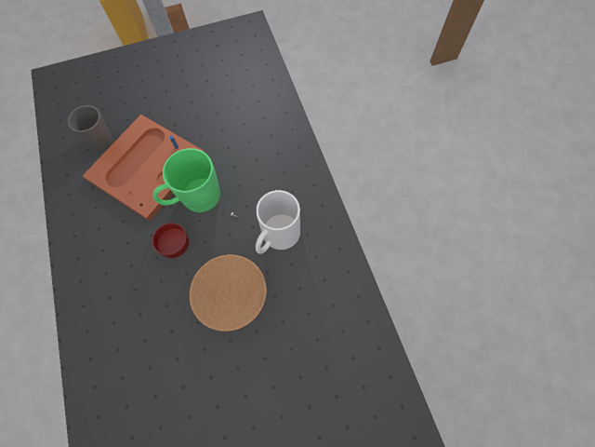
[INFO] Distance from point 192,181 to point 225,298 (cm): 28
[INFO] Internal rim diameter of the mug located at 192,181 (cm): 9
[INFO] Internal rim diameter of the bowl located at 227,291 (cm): 14
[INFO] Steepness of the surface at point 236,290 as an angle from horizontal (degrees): 0
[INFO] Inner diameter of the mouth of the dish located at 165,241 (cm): 7
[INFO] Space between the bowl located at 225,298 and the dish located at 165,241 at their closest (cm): 6
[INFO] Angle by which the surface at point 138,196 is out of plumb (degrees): 90
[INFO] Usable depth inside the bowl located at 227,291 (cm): 4
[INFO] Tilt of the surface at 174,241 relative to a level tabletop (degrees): 0
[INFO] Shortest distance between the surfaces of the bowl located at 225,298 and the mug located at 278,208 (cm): 2
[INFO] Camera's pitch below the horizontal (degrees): 68
